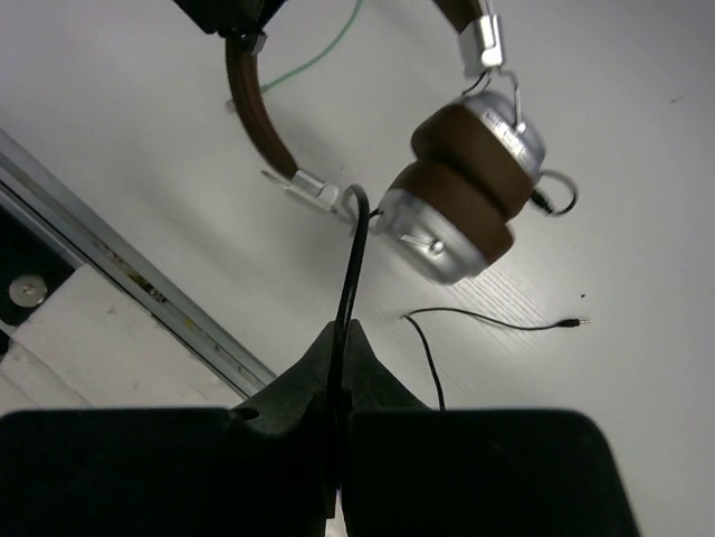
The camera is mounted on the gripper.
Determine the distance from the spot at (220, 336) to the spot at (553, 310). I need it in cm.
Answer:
32.8 cm
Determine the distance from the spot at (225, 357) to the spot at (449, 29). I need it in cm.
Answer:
40.0 cm
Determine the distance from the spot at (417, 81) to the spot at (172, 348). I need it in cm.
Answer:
35.2 cm
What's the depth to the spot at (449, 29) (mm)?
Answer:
458 mm
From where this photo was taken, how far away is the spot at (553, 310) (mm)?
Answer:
446 mm
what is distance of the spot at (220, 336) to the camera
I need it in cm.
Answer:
40.7 cm
